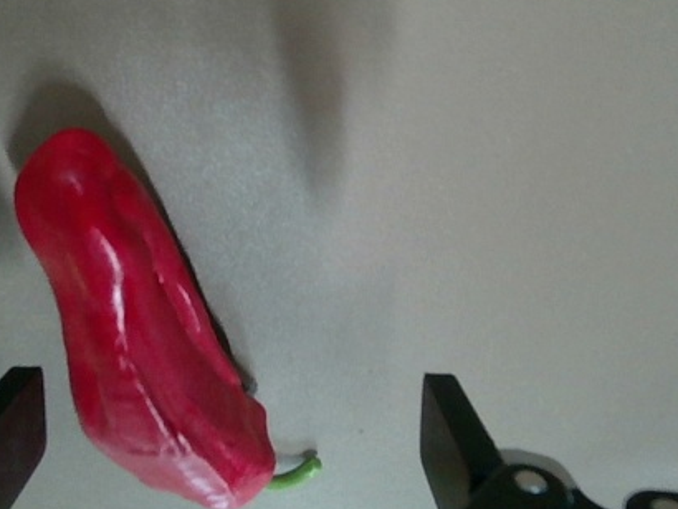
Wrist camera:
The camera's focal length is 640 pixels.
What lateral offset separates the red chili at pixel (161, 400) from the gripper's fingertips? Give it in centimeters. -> left: 1.8
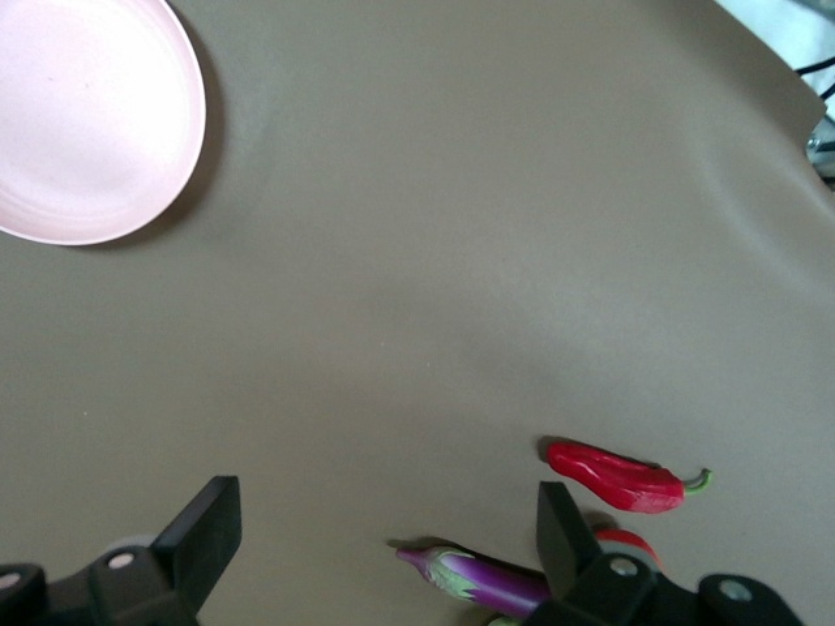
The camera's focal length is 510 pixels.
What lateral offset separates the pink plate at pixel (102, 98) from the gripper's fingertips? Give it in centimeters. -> left: 21.5
